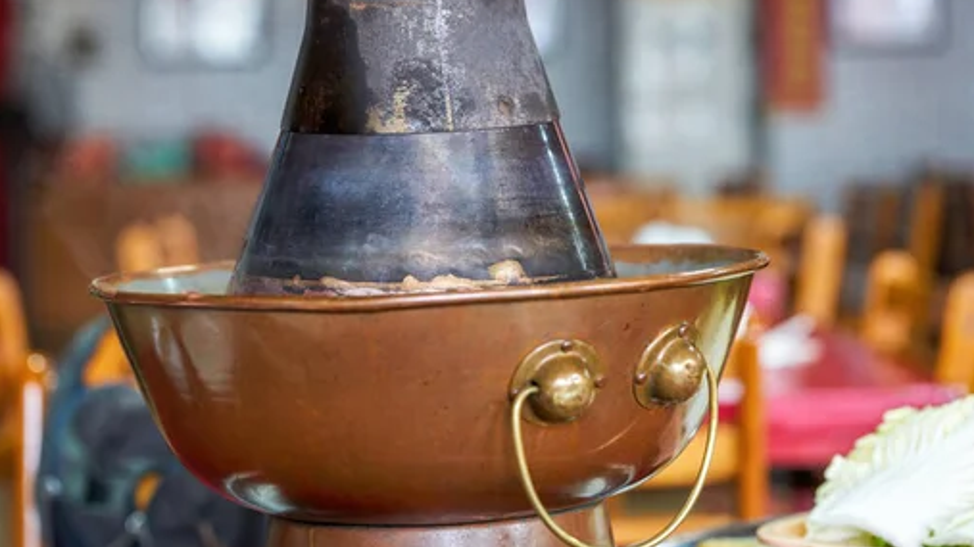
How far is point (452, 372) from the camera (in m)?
0.816
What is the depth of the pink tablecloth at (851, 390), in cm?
243.9
